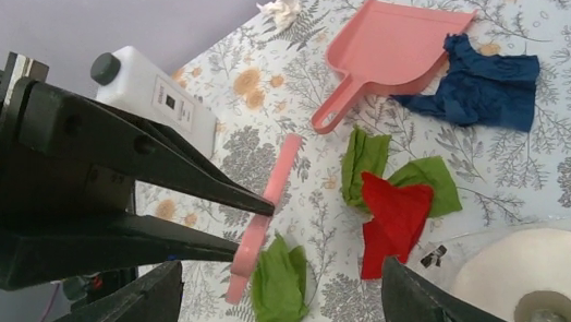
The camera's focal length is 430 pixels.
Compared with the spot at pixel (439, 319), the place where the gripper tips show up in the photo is higher.
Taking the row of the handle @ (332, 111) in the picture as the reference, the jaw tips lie below it.
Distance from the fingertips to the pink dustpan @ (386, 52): 429 mm.
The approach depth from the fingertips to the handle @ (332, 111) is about 307 mm.
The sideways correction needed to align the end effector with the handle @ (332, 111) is 51 mm right.
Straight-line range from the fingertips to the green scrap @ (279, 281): 308 mm.
